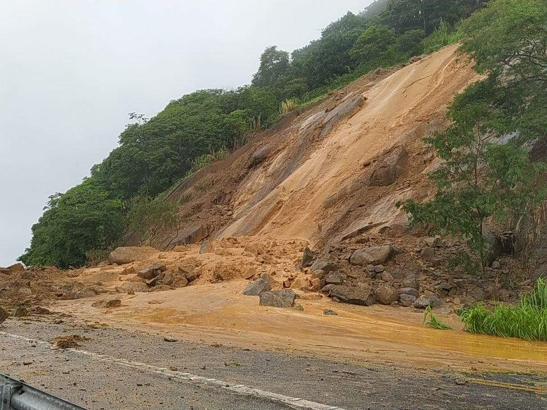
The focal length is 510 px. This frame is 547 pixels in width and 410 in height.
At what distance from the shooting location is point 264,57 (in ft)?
160

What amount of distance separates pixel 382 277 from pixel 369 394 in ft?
26.1

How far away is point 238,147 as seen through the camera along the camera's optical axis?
102 ft

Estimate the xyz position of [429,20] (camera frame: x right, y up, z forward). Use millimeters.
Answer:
(11622, 13709, 38347)

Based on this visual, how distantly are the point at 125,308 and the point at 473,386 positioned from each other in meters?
7.74

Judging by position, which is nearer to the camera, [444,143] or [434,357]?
[434,357]

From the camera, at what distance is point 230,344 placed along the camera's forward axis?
6323mm

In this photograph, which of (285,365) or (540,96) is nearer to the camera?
(285,365)

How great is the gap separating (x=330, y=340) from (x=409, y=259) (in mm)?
5482

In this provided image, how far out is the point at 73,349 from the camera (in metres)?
5.53

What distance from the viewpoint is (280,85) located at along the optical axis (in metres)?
40.8

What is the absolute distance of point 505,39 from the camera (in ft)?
41.4

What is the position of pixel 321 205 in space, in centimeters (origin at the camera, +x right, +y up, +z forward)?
(170, 0, 1808)

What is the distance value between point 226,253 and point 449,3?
3074 centimetres

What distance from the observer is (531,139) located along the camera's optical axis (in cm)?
1236

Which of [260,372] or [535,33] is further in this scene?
[535,33]

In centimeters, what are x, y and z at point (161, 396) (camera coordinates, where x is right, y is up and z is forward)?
(-78, -133, 353)

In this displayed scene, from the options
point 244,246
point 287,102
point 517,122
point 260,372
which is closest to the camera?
point 260,372

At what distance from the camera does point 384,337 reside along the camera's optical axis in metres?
7.34

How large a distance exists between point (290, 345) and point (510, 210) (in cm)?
700

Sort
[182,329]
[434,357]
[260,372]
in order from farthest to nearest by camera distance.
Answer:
[182,329] → [434,357] → [260,372]

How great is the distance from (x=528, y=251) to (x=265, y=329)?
637 centimetres

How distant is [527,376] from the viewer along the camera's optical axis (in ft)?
15.3
